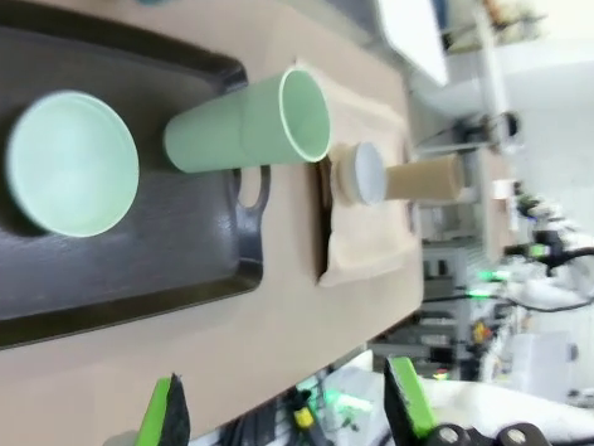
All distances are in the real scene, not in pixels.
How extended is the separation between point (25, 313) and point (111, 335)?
11.5cm

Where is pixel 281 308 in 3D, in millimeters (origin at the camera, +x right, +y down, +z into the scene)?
(-26, 147, 784)

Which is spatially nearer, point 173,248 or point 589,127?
point 173,248

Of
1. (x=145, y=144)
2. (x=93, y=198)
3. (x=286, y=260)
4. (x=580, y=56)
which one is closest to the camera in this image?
(x=93, y=198)

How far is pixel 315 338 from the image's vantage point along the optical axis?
0.869 meters

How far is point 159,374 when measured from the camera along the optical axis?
513 mm

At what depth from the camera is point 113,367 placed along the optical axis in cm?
45.0

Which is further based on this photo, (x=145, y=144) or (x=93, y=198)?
(x=145, y=144)

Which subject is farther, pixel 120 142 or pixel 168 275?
pixel 168 275

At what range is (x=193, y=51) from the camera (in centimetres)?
54.3

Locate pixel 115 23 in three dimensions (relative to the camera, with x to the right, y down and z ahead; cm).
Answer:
(-18.9, -21.3, 42.6)

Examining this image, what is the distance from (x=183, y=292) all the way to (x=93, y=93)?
0.843 feet

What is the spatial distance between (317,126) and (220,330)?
327 mm

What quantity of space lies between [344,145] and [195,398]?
0.534 m

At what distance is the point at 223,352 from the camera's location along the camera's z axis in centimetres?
63.3

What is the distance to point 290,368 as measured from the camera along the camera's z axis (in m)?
0.794

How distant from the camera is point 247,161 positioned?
0.470 m

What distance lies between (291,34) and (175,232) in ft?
1.658

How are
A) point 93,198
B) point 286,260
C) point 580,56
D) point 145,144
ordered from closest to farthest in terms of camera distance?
point 93,198, point 145,144, point 286,260, point 580,56

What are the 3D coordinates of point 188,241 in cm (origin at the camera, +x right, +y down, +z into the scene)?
(-13.7, 2.3, 56.6)

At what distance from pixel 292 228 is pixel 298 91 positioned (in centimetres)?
37.6

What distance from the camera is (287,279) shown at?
78.3 cm

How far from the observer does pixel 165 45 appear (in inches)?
19.91
